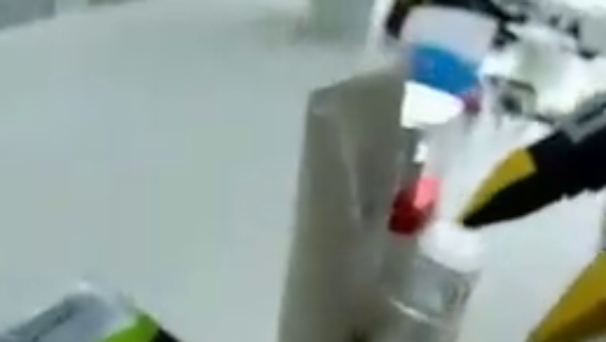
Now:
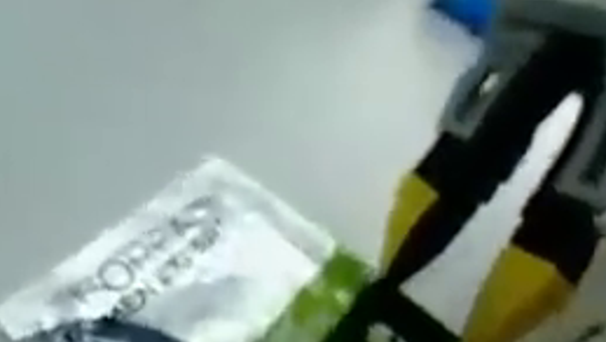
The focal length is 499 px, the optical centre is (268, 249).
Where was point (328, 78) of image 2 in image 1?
[213, 198]
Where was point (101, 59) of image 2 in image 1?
[46, 220]
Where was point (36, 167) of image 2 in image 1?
out of view
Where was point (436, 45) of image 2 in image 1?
hidden
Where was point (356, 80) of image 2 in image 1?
[241, 194]
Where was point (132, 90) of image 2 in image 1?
[57, 237]
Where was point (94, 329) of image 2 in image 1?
out of view
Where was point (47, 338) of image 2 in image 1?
out of view
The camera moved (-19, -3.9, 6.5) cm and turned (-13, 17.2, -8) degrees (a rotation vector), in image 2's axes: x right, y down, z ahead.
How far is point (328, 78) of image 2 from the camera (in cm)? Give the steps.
Match in image 1: (213, 198)
Lens distortion: too large to triangulate
Estimated depth ~ 29.9 cm
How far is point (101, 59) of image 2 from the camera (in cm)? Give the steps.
Match in image 1: (46, 220)
Lens distortion: too large to triangulate
Estimated depth ~ 22.6 cm
